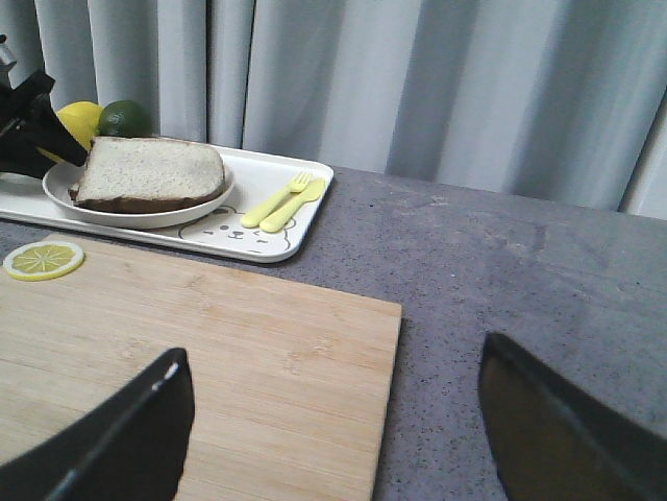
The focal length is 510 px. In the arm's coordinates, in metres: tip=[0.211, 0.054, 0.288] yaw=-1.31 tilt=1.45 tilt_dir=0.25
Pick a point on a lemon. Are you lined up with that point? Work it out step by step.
Lemon: pixel (35, 261)
Going straight down, the gripper lands: below the image
Gap right in the image: about -0.236 m
Gap up in the image: about 0.277 m
Image right, in the arm's axes = (cos(yaw), sin(yaw)) = (cos(-1.31), sin(-1.31)) = (0.258, -0.966)
Image up, in the arm's axes = (-sin(yaw), cos(yaw)) = (0.966, 0.258)
Move = gap right * image right + gap up * image up = -0.236 * (0.258, -0.966) + 0.277 * (0.966, 0.258) = (0.207, 0.299) m
Goal = tip + move = (0.211, 0.054) + (0.207, 0.299) = (0.418, 0.353) m
Distance to move = sqrt(0.207^2 + 0.299^2) = 0.364 m
Lined up (within 0.02 m)? 0.364 >= 0.02, so no
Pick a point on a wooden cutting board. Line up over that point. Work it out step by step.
Wooden cutting board: pixel (293, 359)
Going straight down, the gripper lands: below the image
Gap right in the image: about -0.020 m
Gap up in the image: about 0.190 m
Image right, in the arm's axes = (cos(yaw), sin(yaw)) = (cos(-1.31), sin(-1.31)) = (0.258, -0.966)
Image up, in the arm's axes = (-sin(yaw), cos(yaw)) = (0.966, 0.258)
Move = gap right * image right + gap up * image up = -0.020 * (0.258, -0.966) + 0.190 * (0.966, 0.258) = (0.178, 0.068) m
Goal = tip + move = (0.211, 0.054) + (0.178, 0.068) = (0.389, 0.122) m
Distance to move = sqrt(0.178^2 + 0.068^2) = 0.191 m
Lined up already (within 0.02 m)? 0.191 >= 0.02, so no
